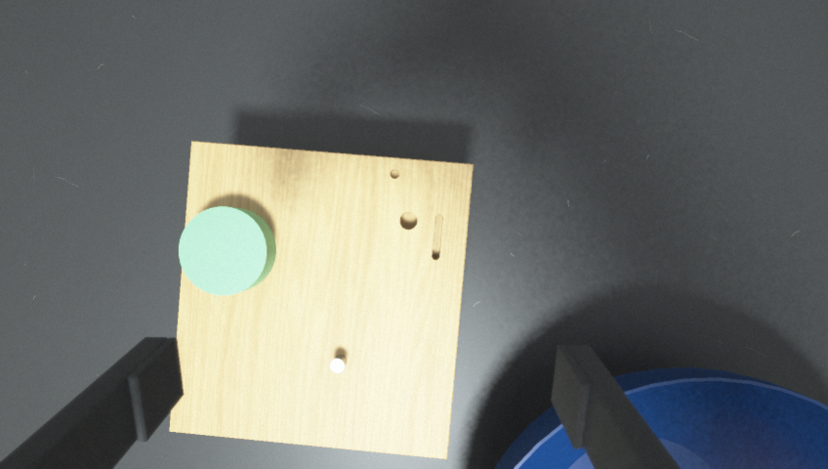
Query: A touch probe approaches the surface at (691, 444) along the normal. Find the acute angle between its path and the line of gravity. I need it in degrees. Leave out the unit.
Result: 25
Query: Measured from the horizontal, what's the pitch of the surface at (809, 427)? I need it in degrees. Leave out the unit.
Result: 58
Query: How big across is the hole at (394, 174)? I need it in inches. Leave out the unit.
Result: 0.2
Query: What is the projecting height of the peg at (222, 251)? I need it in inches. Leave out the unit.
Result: 0.6
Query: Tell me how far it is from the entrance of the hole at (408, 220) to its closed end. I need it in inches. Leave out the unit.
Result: 0.4
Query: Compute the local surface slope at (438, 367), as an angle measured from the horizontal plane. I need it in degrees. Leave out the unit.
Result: 0
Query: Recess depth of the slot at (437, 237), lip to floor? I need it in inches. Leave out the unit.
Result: 0.3
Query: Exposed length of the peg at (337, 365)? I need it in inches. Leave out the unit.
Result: 0.3
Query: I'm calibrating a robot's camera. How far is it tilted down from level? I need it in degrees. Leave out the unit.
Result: 88
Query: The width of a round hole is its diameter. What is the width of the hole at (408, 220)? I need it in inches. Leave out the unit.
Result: 0.4
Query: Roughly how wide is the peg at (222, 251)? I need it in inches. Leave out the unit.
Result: 1.7
